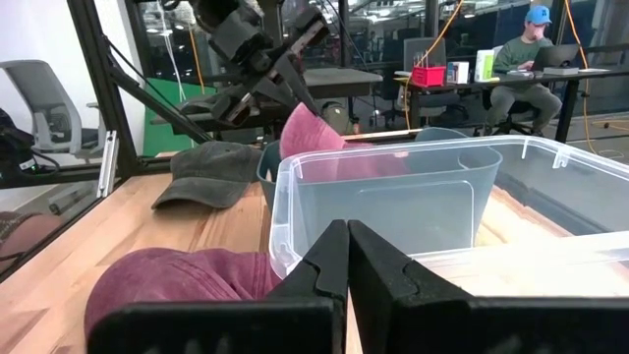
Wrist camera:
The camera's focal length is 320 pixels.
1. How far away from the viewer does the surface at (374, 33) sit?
3.501 m
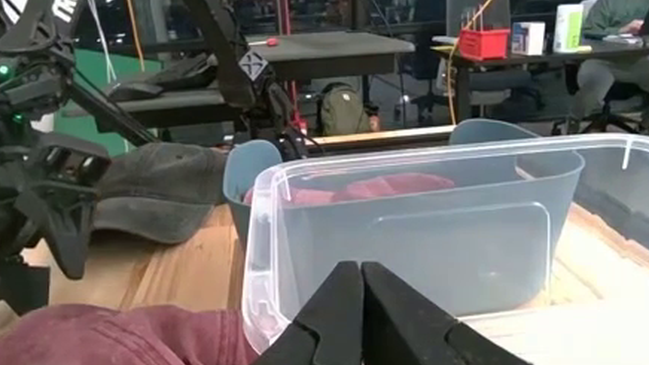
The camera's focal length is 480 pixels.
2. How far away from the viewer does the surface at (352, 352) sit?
0.065 m
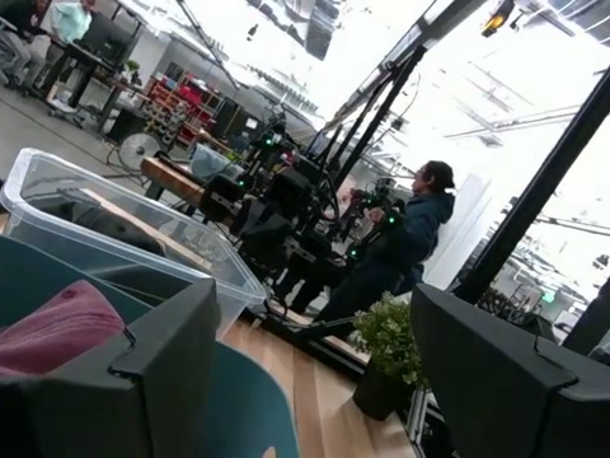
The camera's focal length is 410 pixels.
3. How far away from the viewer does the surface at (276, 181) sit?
0.581 m
